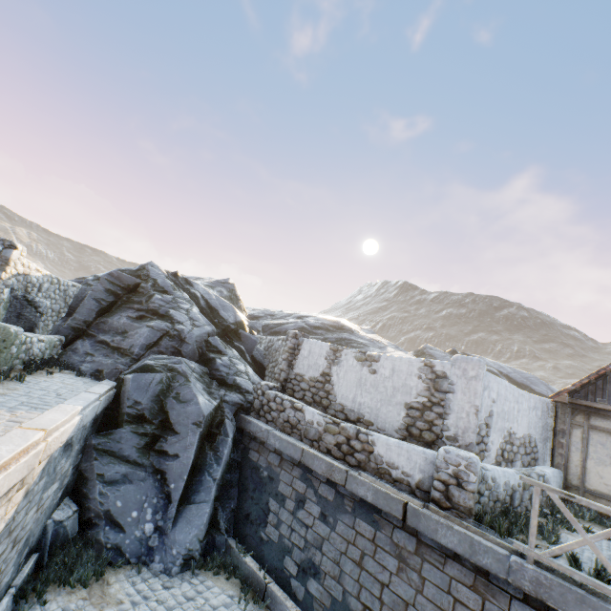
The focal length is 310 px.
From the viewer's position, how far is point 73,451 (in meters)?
6.65

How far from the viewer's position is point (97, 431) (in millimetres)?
8484

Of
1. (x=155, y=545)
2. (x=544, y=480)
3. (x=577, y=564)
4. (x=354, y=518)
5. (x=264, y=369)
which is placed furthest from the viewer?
(x=264, y=369)

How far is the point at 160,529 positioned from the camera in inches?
299

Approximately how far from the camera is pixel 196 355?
36.1 feet

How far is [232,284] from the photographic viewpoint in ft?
70.3

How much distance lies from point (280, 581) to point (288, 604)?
1.77 ft

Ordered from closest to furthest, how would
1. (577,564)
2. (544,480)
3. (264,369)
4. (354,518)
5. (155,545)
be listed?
1. (577,564)
2. (354,518)
3. (155,545)
4. (544,480)
5. (264,369)

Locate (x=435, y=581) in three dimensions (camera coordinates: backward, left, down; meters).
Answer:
(-5.39, -2.30, 4.88)

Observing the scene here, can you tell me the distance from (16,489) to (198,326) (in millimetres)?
7390

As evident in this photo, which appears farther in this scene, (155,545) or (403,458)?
(155,545)

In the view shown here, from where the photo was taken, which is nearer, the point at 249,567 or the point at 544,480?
the point at 249,567

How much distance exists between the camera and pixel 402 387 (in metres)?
8.12

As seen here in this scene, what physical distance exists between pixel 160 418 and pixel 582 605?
9250mm

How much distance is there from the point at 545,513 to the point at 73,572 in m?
10.8

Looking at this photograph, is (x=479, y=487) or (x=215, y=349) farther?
(x=215, y=349)

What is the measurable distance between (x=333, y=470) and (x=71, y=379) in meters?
7.83

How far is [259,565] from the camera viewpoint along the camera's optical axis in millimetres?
7254

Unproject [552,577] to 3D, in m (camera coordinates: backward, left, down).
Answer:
(-4.46, -3.61, 3.97)

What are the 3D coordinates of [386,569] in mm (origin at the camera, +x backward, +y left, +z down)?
(-5918, -1563, 5113)

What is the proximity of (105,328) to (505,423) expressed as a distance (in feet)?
43.3

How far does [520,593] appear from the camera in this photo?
15.5ft

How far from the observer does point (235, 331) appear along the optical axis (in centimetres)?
1306
